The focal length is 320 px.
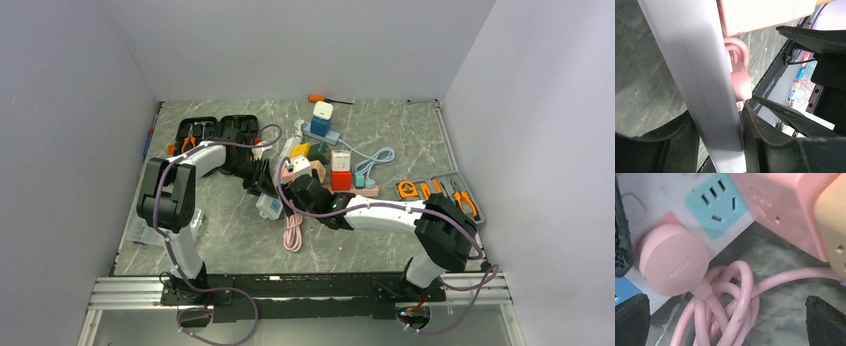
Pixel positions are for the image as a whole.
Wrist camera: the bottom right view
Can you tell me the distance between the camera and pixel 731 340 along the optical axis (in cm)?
20.1

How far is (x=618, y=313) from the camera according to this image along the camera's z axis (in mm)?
117

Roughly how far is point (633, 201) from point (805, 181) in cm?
8.2

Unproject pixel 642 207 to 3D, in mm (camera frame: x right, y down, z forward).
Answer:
(-43, -26, 160)

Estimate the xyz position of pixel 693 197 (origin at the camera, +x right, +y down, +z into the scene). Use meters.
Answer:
(-0.019, -0.033, 0.170)

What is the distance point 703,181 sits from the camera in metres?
0.169

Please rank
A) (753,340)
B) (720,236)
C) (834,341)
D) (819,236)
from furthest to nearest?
(753,340) → (720,236) → (819,236) → (834,341)

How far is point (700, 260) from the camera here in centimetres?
17.0

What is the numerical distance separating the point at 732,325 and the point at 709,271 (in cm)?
4.1

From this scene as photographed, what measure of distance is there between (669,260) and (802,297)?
114 mm

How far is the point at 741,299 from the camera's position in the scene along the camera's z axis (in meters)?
0.201

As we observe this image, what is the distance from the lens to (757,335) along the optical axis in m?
0.234

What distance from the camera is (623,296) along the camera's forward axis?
176mm

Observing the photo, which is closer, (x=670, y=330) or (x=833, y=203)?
(x=833, y=203)

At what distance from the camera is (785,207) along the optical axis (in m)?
0.146

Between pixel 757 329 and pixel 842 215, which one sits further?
pixel 757 329

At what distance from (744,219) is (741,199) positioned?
1.2cm
